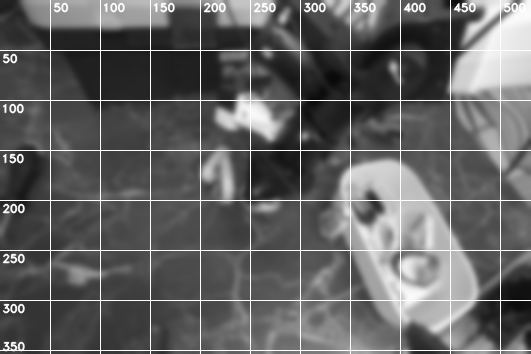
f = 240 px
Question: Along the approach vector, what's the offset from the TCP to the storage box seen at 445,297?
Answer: The storage box seen at 445,297 is 0.219 m ahead.

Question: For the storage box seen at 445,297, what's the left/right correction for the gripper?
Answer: Close to 0.253 m to the right.

